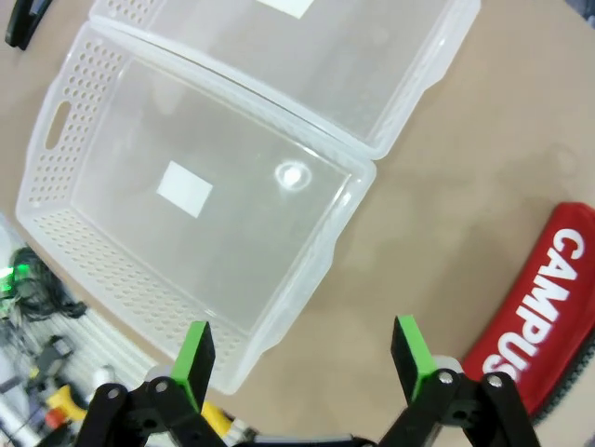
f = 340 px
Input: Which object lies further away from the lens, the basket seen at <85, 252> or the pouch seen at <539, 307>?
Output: The basket
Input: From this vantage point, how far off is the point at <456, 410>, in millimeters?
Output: Around 85mm
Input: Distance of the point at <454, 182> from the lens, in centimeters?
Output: Around 26.6cm
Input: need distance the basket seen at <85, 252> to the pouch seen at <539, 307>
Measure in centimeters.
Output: Around 42.2cm
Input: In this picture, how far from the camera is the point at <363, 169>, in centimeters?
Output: Around 20.9cm
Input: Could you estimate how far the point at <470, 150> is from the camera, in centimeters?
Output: Around 25.9cm
